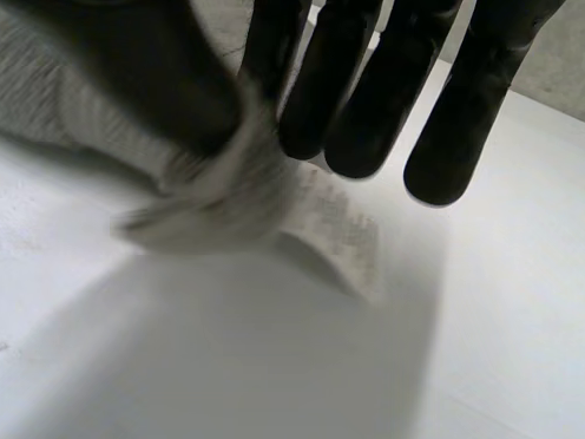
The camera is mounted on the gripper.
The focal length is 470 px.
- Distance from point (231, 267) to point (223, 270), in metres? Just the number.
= 0.005
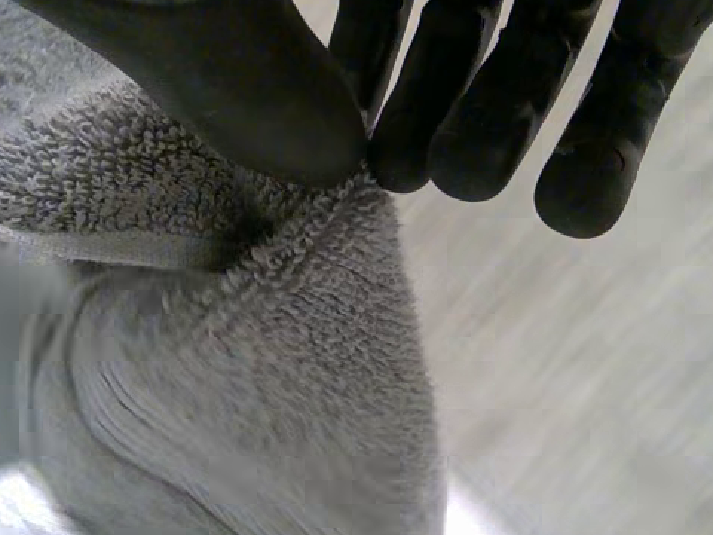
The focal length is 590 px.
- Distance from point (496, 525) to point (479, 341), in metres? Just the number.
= 0.181
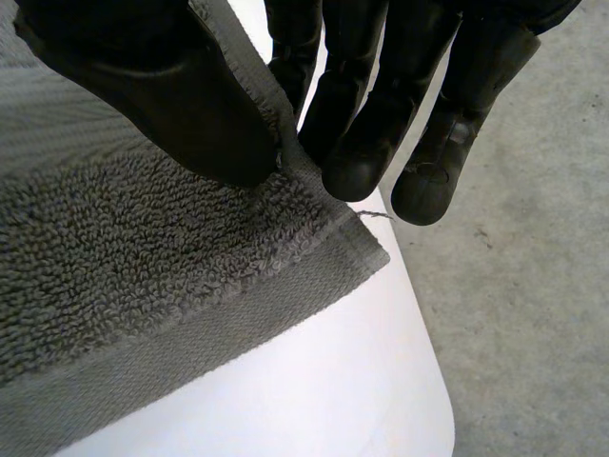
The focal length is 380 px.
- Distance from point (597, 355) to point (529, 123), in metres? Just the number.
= 0.278
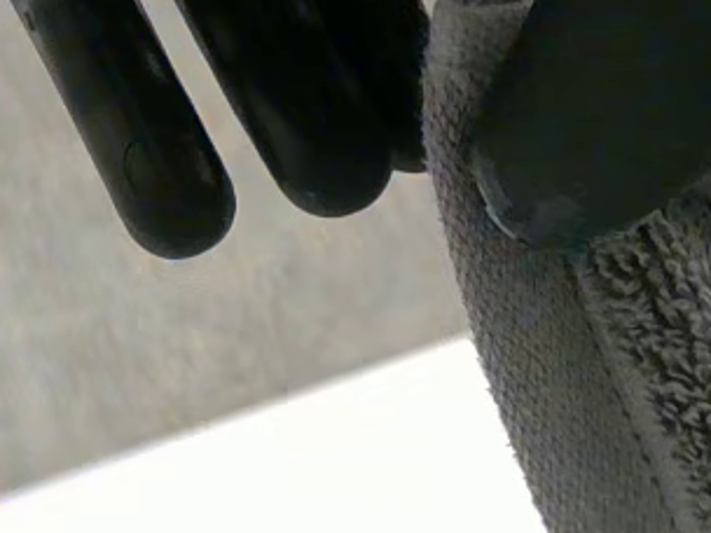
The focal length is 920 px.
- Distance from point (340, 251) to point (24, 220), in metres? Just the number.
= 0.238
